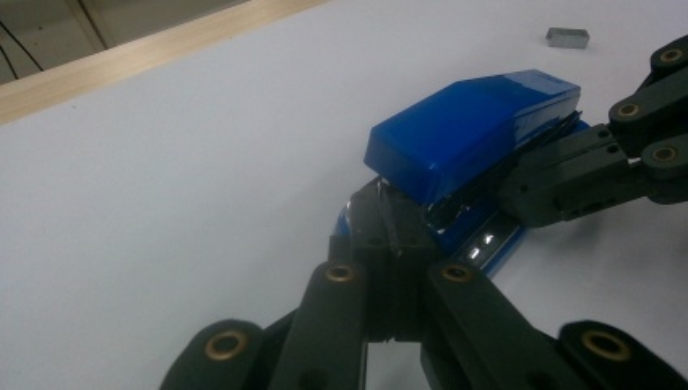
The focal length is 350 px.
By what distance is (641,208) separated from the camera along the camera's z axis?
5.89 inches

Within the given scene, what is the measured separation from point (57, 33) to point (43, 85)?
1.060 meters

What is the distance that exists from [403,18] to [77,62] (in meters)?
0.262

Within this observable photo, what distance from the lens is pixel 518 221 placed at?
12.8 centimetres

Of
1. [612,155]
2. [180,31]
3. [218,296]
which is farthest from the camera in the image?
[180,31]

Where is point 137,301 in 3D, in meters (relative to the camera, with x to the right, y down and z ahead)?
(-0.075, 0.039, 0.127)

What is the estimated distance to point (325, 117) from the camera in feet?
0.637

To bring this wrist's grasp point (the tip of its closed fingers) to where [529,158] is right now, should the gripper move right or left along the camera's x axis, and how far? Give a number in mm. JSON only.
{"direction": "right", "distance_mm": 50}

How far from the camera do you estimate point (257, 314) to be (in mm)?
123

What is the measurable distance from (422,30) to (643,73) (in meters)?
0.143

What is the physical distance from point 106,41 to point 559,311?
142.0 centimetres

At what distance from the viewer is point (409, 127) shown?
0.093m

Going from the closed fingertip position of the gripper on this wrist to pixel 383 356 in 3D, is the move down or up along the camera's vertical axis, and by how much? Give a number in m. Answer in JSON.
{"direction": "down", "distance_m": 0.045}

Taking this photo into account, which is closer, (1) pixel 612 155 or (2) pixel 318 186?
(1) pixel 612 155

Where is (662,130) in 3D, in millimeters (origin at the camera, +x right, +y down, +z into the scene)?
(102, -21, 112)

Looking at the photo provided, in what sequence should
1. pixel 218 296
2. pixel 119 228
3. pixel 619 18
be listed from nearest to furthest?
pixel 218 296
pixel 119 228
pixel 619 18

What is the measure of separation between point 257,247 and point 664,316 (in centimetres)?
14.8

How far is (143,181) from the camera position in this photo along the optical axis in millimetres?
166

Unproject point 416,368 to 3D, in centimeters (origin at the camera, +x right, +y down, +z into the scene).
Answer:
(2.3, 5.5, 11.1)

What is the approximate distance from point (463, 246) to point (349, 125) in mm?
97

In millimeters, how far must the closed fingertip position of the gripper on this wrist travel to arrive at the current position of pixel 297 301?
42

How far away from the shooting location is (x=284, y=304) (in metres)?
0.125

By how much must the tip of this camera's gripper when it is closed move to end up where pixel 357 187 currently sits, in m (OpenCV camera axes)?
(-0.003, -0.011, 0.048)

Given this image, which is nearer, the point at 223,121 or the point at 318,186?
the point at 318,186

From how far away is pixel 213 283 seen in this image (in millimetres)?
131

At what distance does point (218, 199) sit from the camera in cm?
15.8

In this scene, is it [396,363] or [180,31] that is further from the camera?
[180,31]
